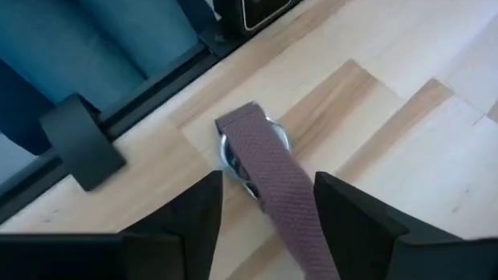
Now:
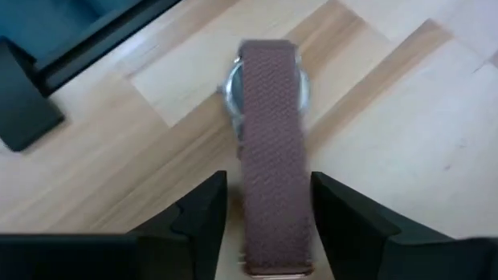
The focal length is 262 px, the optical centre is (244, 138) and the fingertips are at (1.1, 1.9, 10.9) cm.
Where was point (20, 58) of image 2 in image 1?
[89, 111]
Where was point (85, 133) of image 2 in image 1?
[143, 175]
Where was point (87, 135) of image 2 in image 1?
[145, 177]
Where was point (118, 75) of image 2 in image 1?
[170, 126]
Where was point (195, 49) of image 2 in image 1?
[235, 103]
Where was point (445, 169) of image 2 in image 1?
[452, 212]
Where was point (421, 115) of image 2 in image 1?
[429, 163]
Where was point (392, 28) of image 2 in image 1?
[401, 85]
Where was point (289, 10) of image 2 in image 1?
[312, 71]
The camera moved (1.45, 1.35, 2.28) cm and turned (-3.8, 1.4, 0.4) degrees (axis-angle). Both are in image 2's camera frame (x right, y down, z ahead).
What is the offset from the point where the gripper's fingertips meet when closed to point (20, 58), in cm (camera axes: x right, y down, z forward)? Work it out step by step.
In image 1: (89, 111)
Lens distortion: small
Without the rotation = (89, 111) rotated by (3.8, -1.4, -0.4) degrees = (79, 94)
Shift in x = 79 − 20 = 59 px
Pixels from centre = 79 − 244 = -165 px
Depth = (focal length × move right − pixels from centre × move ahead) ÷ shift = (262 × 1.45 − (-165) × 2.28) ÷ 59 = (379.9 − (-376.2)) ÷ 59 = 756.1 ÷ 59 = 12.8 cm
Right of the camera ≈ -11.1 cm
Down from the camera ≈ -3.9 cm
From the fingertips = (right, down, depth) − fingertips = (-11.1, -3.9, 12.8) − (1.1, 1.9, 10.9) = (-12.2, -5.8, 1.9) cm
Between the fingers? no
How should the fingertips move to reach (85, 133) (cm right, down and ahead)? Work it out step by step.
In image 1: (143, 175)
Lens distortion: small
Without the rotation = (143, 175) rotated by (3.8, -1.4, -0.4) degrees = (137, 158)
Shift in x = 137 − 85 = 52 px
Pixels from centre = 137 − 244 = -107 px
Depth = (focal length × move right − pixels from centre × move ahead) ÷ shift = (262 × 1.45 − (-107) × 2.28) ÷ 52 = (379.9 − (-243.96)) ÷ 52 = 623.86 ÷ 52 = 12.0 cm
Right of the camera = (x − centre x) × depth ÷ focal length = (85 − 244) × 12.0 ÷ 262 = -7.3 cm
Down from the camera = (y − centre y) × depth ÷ focal length = (133 − 138) × 12.0 ÷ 262 = -0.2 cm
From the fingertips = (right, down, depth) − fingertips = (-7.3, -0.2, 12.0) − (1.1, 1.9, 10.9) = (-8.4, -2.1, 1.1) cm
Between the fingers? no
